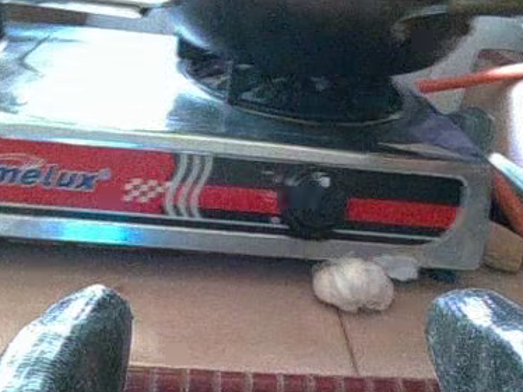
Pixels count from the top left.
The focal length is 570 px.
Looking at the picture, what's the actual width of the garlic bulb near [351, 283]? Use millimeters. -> About 37 mm, judging by the image.
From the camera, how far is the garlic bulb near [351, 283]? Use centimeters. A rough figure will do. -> I'd say 39 cm.
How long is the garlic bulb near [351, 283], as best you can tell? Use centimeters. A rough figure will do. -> 5 cm, roughly.
